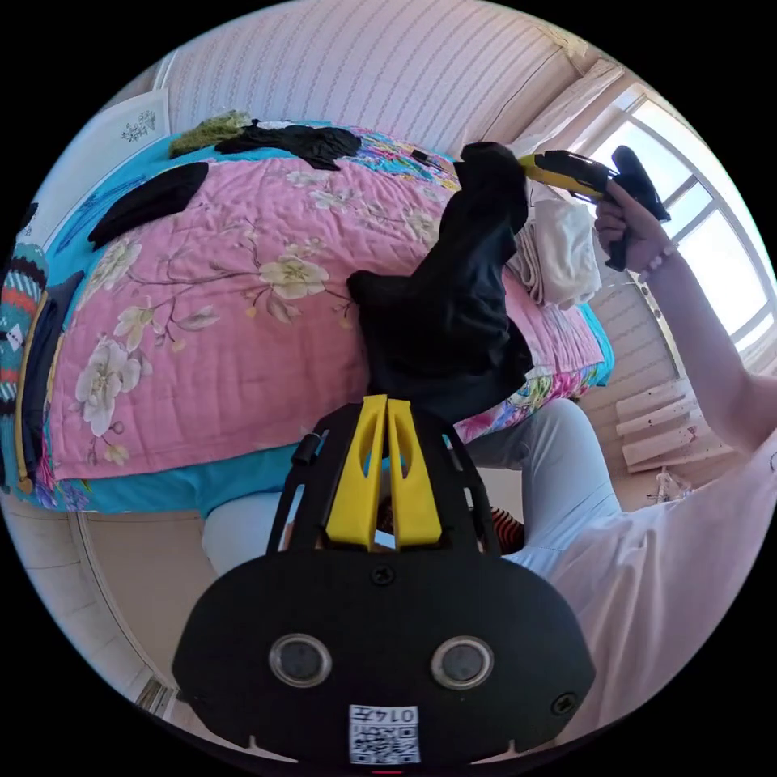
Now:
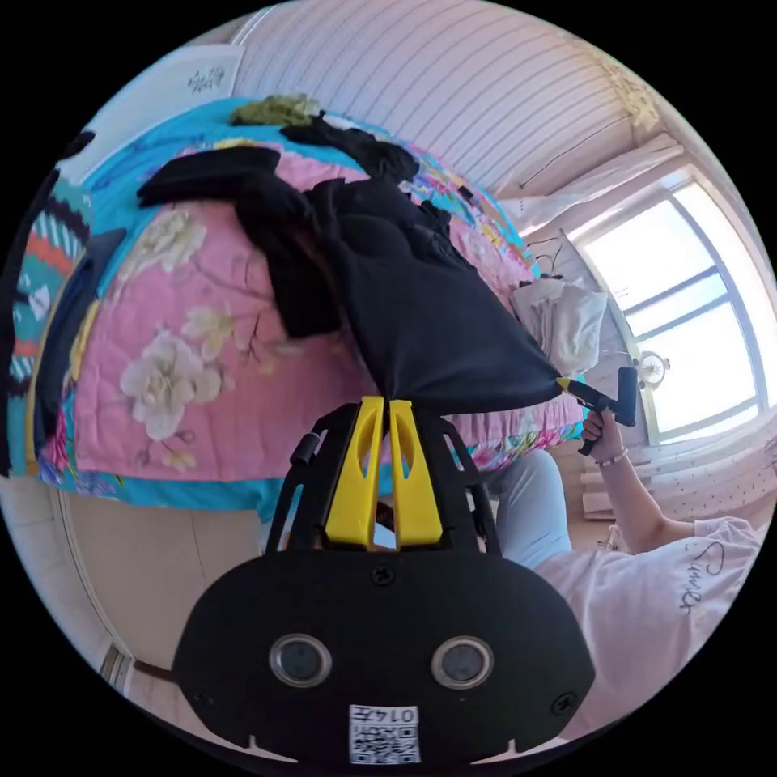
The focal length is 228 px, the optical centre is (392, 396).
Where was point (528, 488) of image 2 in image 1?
[553, 445]
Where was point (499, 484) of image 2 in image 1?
[519, 447]
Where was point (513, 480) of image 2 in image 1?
[533, 439]
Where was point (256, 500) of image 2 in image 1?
[193, 492]
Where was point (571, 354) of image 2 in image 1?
[568, 279]
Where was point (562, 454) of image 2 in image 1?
[589, 406]
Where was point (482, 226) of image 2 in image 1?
[442, 180]
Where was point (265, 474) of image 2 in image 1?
[188, 460]
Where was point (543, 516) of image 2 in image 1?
[577, 476]
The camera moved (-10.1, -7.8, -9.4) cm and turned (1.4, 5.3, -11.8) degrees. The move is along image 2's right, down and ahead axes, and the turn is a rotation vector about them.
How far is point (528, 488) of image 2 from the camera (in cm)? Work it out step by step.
Match in image 1: (553, 445)
Lens distortion: too large to triangulate
Depth by eye ≈ 58.3 cm
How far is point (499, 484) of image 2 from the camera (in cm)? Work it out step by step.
Match in image 1: (519, 447)
Lens distortion: too large to triangulate
Depth by eye ≈ 69.7 cm
